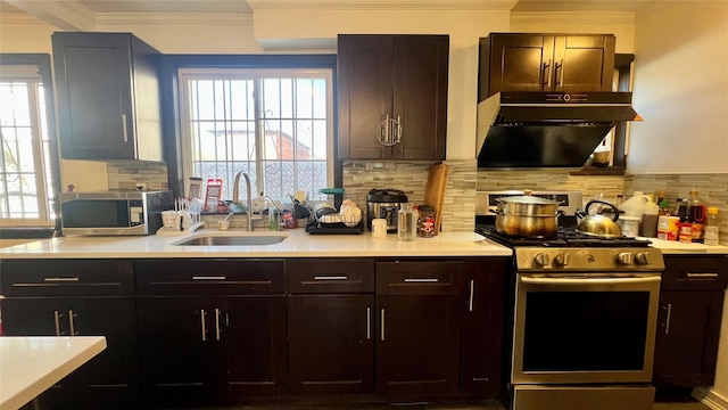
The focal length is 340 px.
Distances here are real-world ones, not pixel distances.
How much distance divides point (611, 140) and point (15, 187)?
4488mm

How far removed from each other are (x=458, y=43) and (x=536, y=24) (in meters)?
0.69

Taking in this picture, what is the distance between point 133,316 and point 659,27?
3662 millimetres

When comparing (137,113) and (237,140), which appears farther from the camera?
(237,140)

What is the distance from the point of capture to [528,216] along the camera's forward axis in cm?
189

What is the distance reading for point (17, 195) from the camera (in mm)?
2551

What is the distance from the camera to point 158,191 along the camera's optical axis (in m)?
2.33

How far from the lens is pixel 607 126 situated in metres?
2.11

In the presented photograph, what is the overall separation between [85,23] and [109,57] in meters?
0.56

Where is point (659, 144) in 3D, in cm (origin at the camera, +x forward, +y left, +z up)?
(227, -196, 40)

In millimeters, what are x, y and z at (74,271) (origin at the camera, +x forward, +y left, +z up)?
(1759, 1495, -344)

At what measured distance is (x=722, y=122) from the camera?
189 centimetres

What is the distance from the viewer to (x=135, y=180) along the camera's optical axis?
2.50 metres

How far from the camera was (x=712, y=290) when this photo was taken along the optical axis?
1.89 m

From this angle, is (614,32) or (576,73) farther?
(614,32)

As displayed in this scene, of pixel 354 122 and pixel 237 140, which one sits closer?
pixel 354 122

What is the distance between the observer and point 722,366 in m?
1.92

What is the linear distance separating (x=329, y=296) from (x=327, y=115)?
4.50 feet

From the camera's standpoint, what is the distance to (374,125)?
2.14 meters

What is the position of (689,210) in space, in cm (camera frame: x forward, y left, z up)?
(202, -194, -3)

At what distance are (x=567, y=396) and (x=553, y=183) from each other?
1.43 metres
